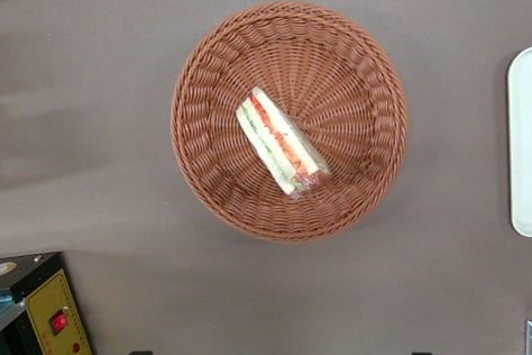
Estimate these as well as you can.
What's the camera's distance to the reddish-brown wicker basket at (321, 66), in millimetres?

It's roughly 551 mm from the lens.

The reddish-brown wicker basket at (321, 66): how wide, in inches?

Around 11.3 in, I'd say.

